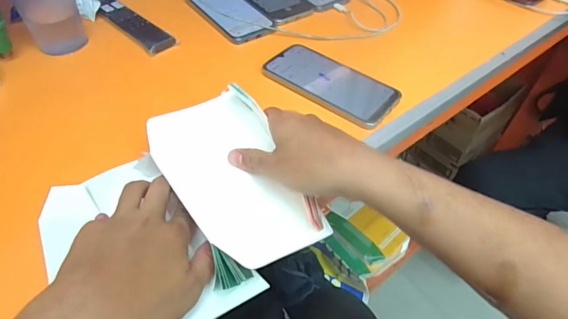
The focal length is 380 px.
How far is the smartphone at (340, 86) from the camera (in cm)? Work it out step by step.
Opposite edges: (273, 56), (388, 113)
Real span across the view ≈ 16.4 cm
Apparent span = √((388 - 273)² + (113 - 56)²) = 128 px
Depth = focal length · real span / apparent span = 380 · 16.4 / 128 = 48.7 cm
